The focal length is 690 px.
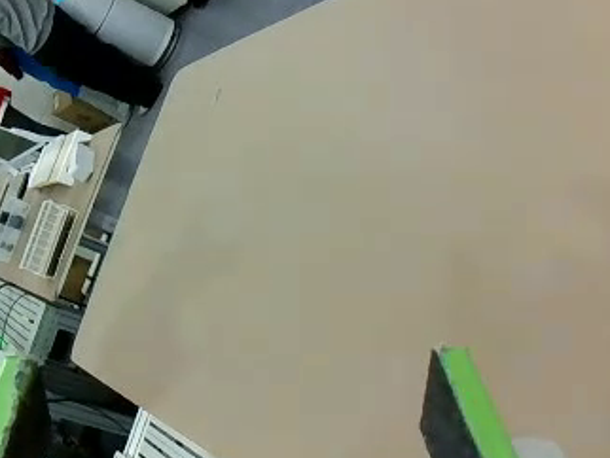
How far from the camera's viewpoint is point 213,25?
3.846 meters

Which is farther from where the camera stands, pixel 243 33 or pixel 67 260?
pixel 243 33

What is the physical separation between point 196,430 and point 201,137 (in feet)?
1.622

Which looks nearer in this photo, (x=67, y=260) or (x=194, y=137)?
(x=194, y=137)

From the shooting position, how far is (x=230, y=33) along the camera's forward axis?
3.604 m

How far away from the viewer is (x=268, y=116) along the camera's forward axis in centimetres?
91.4

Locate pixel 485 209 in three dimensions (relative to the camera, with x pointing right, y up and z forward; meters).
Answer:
(0.147, 0.015, 0.545)

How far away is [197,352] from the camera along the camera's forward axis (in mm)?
824

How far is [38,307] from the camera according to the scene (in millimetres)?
1760

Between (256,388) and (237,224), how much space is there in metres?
0.242

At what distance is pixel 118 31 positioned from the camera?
11.516ft

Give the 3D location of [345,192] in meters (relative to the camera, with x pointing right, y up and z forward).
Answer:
(0.043, 0.038, 0.709)

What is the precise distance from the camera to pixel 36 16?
305.7cm

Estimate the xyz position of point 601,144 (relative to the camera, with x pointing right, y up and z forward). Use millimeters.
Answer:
(219, 58, 471)

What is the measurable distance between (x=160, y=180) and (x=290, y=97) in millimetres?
361

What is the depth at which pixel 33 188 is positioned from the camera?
2.111m

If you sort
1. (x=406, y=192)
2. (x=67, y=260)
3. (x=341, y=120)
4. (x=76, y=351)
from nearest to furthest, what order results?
(x=406, y=192), (x=341, y=120), (x=76, y=351), (x=67, y=260)

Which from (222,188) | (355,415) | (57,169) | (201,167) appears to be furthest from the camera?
(57,169)

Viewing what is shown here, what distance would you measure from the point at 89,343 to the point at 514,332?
0.839 meters

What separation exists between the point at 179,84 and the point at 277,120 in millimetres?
446

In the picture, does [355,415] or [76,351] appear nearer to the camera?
[355,415]

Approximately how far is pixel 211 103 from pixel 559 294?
29.72 inches

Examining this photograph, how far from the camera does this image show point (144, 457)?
1.112 metres
